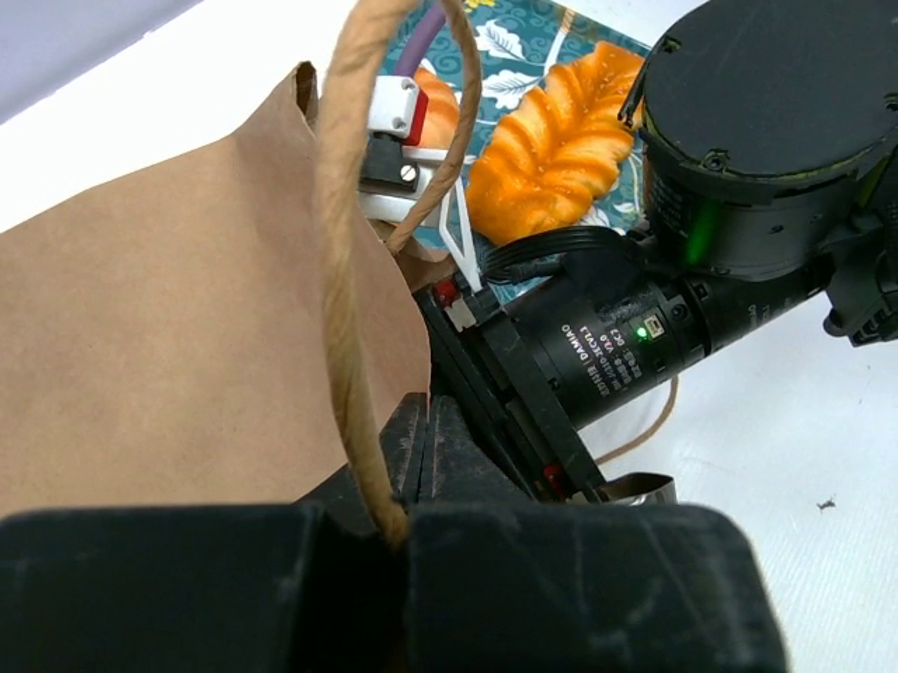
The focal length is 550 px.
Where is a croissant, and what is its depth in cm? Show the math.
Pixel: (550, 160)
Edge pixels: (519, 108), (607, 191)
Apparent span = sqrt((607 - 519)^2 + (191 - 108)^2) = 121 px
Actual span ≈ 9.0 cm
Depth = focal length * actual span / apparent span = 550 * 9.0 / 121 = 40.9 cm
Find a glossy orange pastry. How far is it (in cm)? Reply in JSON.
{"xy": [441, 119], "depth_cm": 38.9}
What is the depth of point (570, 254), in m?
0.207
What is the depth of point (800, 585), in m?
0.326
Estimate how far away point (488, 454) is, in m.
0.188
